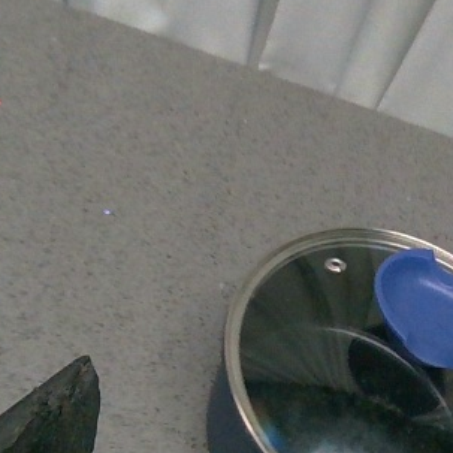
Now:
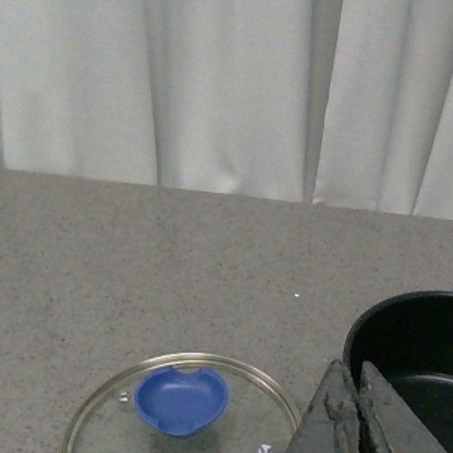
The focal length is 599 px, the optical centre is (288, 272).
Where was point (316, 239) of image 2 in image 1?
[249, 119]
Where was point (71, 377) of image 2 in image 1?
out of view
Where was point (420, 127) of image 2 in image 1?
out of view
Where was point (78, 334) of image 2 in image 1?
out of view
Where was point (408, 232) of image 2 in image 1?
[366, 132]
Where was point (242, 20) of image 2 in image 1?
out of view
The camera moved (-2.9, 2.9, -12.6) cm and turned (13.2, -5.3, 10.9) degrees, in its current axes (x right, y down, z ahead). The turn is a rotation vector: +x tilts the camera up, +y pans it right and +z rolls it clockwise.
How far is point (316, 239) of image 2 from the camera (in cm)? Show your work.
Same point in image 1: (249, 119)
Lens distortion: small
With the camera's turn undone = (249, 119) rotated by (-13.2, 5.3, -10.9) degrees = (290, 264)
Disparity in x = 290 - 316 = -26 px
Pixels from centre = 290 - 288 = 2 px
Depth = (focal length * move right - pixels from centre * move ahead) / disparity = (599 * (-2.9) - 2 * (-12.6)) / (-26) = (-1737.1 - (-25.2)) / (-26) = -1711.9 / (-26) = 65.8 cm
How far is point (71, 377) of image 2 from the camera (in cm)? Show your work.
Same point in image 1: out of view, so can't triangulate
Estimated depth ~ 47.3 cm
